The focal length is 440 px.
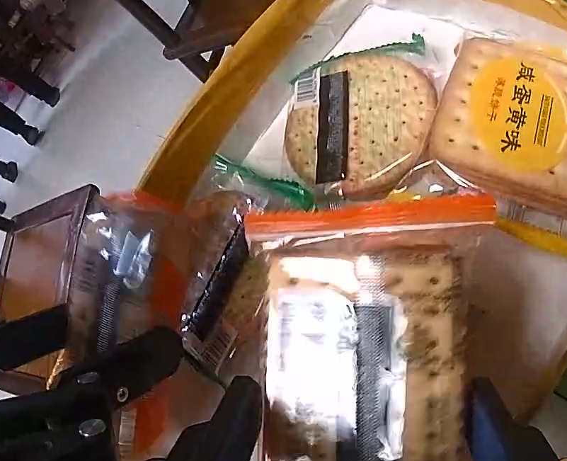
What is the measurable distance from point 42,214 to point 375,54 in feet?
3.080

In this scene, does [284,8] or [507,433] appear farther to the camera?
[284,8]

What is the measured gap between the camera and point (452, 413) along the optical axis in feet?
0.302

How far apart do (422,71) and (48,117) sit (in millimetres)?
2710

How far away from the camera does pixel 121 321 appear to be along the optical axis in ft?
0.536

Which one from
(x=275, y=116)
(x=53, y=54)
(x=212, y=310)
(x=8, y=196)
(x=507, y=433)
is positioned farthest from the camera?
(x=53, y=54)

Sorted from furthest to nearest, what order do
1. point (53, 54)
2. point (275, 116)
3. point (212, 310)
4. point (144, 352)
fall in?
1. point (53, 54)
2. point (275, 116)
3. point (212, 310)
4. point (144, 352)

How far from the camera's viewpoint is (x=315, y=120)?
0.653 ft

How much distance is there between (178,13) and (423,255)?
2218mm

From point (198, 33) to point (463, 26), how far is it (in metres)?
0.750

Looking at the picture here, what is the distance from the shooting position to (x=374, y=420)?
0.097 meters

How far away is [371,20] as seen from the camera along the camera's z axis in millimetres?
226

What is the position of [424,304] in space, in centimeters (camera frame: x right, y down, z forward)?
(3.4, 1.8, 10.1)

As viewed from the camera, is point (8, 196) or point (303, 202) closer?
point (303, 202)

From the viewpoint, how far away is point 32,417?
8.8cm

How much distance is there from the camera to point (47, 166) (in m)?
2.088

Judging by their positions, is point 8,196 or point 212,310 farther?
point 8,196

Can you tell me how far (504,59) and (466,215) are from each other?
9.9 cm

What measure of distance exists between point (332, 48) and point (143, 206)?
0.136 m

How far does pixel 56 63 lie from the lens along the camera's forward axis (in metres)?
2.659

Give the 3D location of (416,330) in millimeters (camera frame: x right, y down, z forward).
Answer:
(32, 24, 100)

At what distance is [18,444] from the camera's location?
0.252 ft

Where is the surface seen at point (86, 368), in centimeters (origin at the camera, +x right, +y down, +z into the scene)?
(-6.0, 3.9, 11.6)
